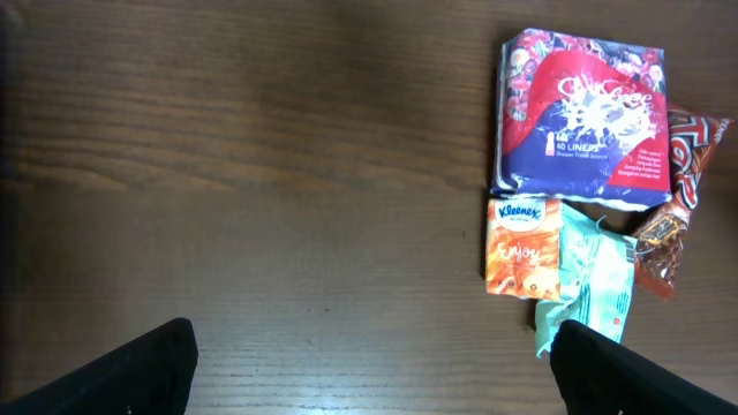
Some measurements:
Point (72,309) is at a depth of 259mm.
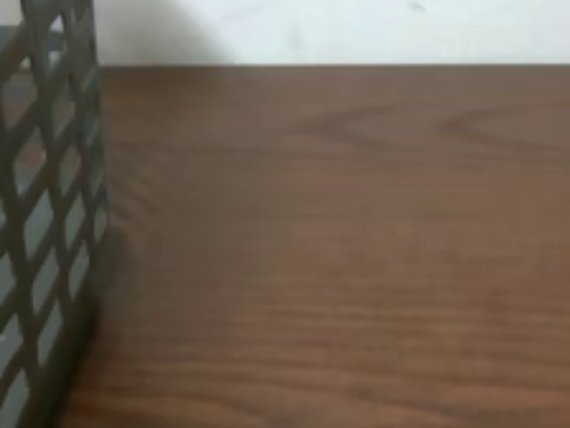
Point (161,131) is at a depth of 547mm.
